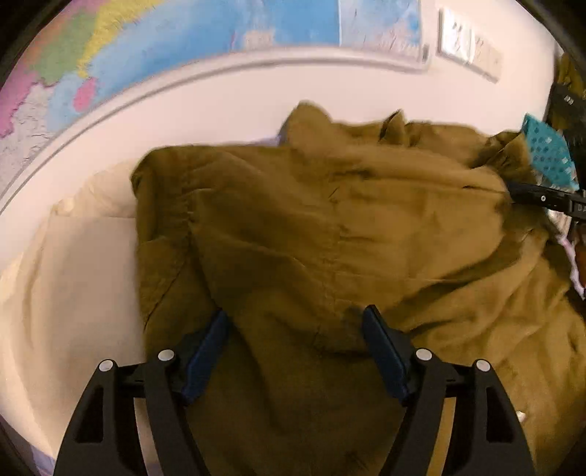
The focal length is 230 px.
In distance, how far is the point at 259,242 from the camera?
11.7 centimetres

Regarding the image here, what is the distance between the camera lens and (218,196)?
0.393 ft

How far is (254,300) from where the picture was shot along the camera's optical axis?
109mm

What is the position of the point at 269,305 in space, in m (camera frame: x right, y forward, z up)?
(-0.012, 0.108, -0.028)

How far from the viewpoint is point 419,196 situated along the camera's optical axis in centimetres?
16.0

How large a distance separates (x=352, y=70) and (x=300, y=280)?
0.241 m

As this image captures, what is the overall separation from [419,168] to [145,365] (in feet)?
0.741

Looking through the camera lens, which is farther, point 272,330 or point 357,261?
point 357,261

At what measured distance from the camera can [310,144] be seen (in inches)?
6.86

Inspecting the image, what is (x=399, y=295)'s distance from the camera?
12.4 cm

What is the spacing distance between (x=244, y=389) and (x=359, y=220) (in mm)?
120

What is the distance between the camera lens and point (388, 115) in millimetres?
249

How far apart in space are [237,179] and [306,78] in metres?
0.161

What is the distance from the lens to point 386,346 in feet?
0.253

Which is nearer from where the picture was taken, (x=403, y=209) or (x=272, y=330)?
(x=272, y=330)

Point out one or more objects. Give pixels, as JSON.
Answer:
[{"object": "cream pillow", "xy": [73, 286]}, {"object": "world map", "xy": [219, 33]}, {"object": "large olive-brown garment", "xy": [329, 227]}]

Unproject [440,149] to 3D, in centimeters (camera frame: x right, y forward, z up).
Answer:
(15.8, 18.4, 10.7)

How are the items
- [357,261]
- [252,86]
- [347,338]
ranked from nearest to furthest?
[347,338] < [357,261] < [252,86]
